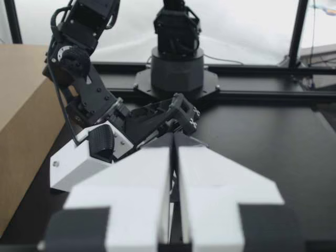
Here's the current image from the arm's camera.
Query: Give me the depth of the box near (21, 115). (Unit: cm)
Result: approx. 47.8cm
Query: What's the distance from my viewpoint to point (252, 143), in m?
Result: approx. 0.620m
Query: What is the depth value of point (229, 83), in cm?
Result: approx. 84.2cm
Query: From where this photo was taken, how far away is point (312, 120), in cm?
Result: approx. 69.4cm
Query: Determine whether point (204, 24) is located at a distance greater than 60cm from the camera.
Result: yes
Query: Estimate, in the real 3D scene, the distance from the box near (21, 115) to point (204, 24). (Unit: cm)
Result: approx. 62.6cm
